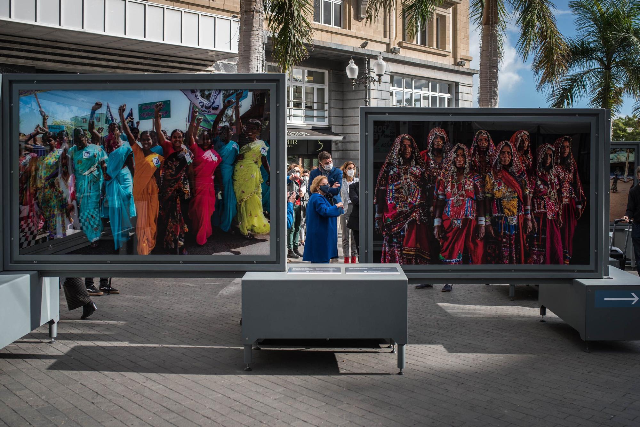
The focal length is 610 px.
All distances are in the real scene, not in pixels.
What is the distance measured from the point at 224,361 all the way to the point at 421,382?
2014 mm

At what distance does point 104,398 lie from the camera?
517 centimetres

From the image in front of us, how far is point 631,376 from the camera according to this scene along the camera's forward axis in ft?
19.2

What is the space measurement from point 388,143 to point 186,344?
3.19 m

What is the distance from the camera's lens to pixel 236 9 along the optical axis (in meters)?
23.0

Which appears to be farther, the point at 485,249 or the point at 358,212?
the point at 358,212

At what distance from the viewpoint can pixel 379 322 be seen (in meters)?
5.91

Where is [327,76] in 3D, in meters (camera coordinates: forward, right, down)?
(30.73, 0.39, -6.86)

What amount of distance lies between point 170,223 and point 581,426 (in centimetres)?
436

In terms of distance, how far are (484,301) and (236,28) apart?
530 inches

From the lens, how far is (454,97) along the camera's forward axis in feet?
116

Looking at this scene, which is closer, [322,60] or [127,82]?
[127,82]

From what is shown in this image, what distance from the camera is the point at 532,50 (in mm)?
15422

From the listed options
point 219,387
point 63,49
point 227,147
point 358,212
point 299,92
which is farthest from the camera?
point 299,92

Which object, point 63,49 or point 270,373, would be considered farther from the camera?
point 63,49

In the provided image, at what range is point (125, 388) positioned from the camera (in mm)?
5418

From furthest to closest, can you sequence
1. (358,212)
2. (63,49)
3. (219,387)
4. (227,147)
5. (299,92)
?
(299,92), (63,49), (358,212), (227,147), (219,387)

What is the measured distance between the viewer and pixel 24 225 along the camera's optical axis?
21.9 ft

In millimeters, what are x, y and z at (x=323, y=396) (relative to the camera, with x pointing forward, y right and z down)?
(5258, 29, 1565)

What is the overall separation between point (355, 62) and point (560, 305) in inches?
973

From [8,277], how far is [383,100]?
26205 mm

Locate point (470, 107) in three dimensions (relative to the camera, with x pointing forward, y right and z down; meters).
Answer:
(6.73, 1.66, -1.16)

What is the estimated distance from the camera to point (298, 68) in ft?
96.4
